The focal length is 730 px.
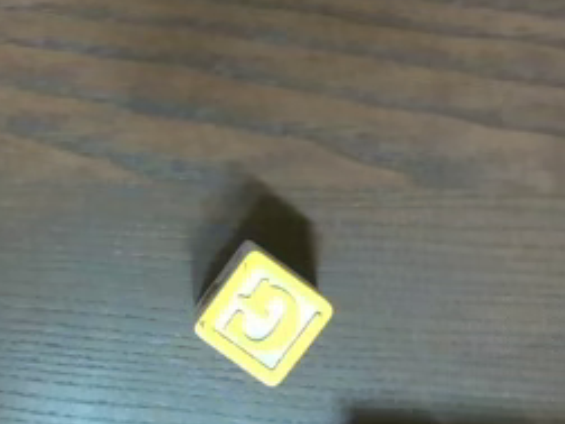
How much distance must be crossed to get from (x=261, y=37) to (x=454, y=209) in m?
0.083

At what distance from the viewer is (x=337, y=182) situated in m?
0.243

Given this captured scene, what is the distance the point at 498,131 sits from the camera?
248 millimetres

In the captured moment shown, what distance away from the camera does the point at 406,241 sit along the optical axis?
0.247 meters

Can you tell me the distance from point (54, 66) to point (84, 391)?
0.109 meters

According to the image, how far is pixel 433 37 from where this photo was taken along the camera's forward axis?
0.244 metres

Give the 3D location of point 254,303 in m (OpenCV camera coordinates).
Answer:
(-0.009, 0.027, 0.212)

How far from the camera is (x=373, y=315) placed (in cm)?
24.7

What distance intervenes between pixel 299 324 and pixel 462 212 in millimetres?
70

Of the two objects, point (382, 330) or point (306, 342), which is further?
point (382, 330)

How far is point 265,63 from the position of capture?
0.783ft

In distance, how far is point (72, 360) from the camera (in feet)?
0.775

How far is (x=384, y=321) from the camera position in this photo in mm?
247

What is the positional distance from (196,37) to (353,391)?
127 millimetres

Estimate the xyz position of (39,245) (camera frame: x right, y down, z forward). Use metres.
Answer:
(-0.081, 0.011, 0.233)

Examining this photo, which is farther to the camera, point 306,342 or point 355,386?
point 355,386

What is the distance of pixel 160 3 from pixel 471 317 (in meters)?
0.143

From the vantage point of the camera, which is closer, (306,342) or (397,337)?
(306,342)

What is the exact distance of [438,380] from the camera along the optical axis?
0.250 metres

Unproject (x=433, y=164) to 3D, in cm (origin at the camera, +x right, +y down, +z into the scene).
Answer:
(4.7, -1.4, 24.6)

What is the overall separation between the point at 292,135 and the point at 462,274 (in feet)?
0.234
